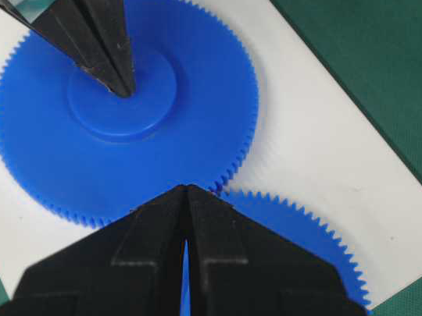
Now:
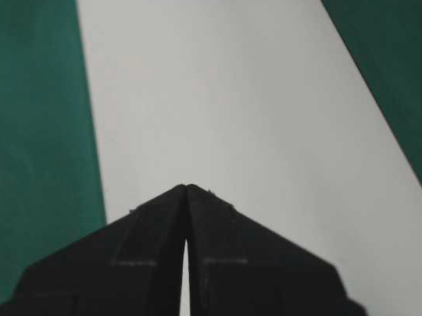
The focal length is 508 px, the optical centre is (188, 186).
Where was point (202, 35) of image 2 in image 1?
out of view
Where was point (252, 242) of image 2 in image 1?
on the gripper
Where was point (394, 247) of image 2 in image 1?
[271, 107]
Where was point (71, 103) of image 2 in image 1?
out of view
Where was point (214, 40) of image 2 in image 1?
out of view
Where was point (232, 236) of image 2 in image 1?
on the gripper
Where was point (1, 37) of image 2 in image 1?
out of view
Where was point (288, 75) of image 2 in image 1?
out of view
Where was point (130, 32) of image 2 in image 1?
out of view
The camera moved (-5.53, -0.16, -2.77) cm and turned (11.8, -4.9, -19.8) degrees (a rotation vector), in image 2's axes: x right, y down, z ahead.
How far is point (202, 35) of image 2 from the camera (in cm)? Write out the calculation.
Match in image 1: out of view, so can't triangulate
Depth by eye ≈ 42.9 cm
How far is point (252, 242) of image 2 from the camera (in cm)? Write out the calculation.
Match in image 1: it moves with the camera, so can't triangulate
Depth by eye ≈ 9.7 cm
